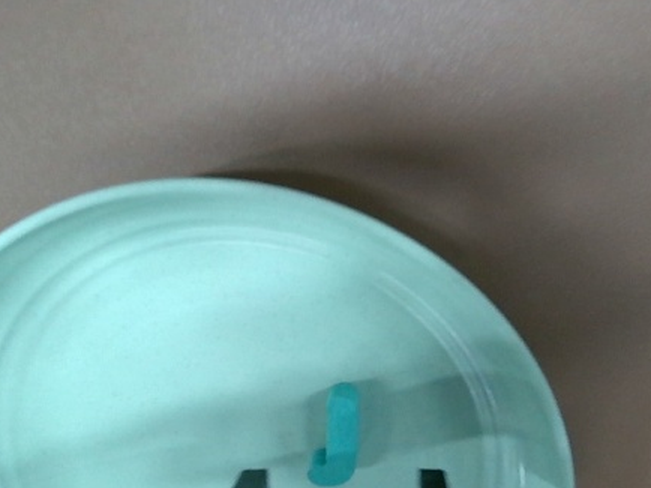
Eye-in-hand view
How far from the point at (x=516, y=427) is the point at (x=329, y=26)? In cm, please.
12.1 cm.
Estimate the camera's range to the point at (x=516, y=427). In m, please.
0.159 m.
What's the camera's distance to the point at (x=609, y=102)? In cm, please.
15.3 cm.
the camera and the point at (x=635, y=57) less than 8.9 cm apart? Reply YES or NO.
NO.
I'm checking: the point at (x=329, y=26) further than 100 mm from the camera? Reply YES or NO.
YES.
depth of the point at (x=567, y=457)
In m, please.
0.148 m.
